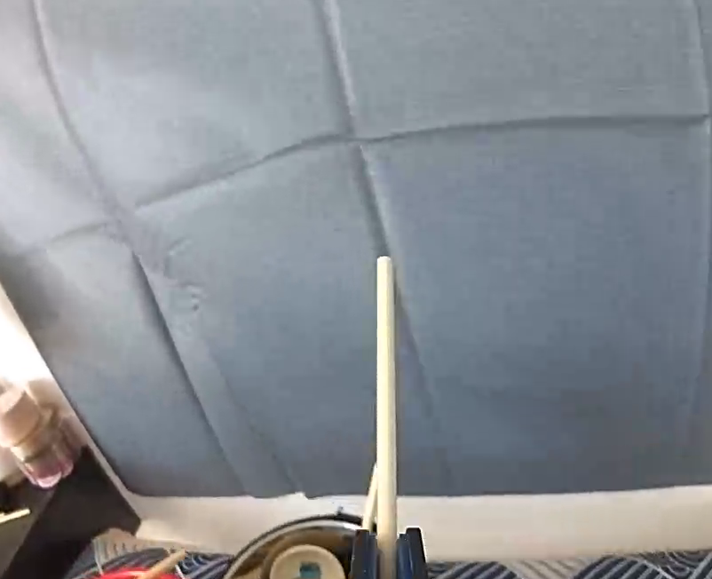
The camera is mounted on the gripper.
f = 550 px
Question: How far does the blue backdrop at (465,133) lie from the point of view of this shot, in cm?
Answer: Roughly 30.0 cm

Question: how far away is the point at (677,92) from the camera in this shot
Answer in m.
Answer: Roughly 0.255 m

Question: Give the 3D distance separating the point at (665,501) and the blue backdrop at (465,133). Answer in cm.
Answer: Roughly 33.4 cm

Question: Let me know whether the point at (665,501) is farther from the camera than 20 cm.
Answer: Yes

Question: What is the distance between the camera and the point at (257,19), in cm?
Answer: Roughly 29.6 cm

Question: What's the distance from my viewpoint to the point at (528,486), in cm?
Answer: Roughly 41.8 cm

